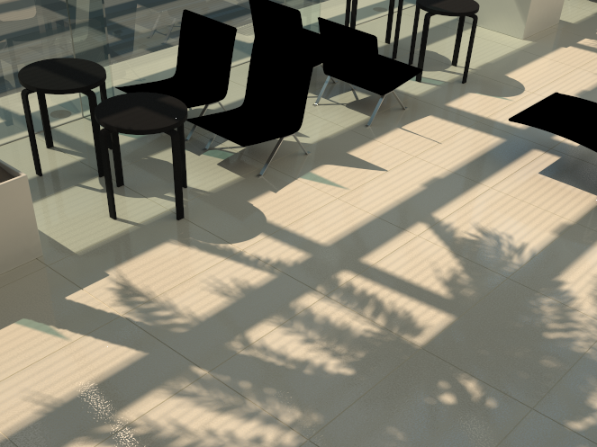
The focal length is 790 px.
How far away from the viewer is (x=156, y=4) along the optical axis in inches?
316

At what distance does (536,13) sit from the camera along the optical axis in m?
10.5

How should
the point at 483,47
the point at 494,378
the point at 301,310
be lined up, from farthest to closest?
the point at 483,47, the point at 301,310, the point at 494,378

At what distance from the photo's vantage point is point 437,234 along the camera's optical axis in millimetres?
6294

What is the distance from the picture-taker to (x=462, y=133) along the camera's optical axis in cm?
794

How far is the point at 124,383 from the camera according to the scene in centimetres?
466

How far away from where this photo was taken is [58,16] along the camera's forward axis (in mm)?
7253

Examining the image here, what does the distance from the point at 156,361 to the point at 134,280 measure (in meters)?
0.90

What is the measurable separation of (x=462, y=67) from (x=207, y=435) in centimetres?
644

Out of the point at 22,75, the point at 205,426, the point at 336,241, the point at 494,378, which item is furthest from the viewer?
the point at 22,75

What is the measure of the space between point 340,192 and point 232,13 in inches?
118

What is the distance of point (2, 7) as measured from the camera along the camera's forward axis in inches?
269

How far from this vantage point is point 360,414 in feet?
14.8

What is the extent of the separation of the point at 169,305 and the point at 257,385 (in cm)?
100

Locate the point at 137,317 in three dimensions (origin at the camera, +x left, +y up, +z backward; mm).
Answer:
(1069, -628, -5206)

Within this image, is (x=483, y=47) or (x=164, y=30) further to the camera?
(x=483, y=47)

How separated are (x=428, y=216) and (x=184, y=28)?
309cm

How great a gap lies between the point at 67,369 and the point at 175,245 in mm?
1498

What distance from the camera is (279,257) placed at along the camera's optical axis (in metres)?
5.90

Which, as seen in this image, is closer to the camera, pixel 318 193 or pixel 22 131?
pixel 318 193

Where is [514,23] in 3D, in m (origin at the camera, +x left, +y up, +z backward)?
(-2.76, 2.50, -10.47)

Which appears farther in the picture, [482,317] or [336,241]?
[336,241]

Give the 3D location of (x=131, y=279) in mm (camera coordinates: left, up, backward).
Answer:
(1174, -398, -5583)
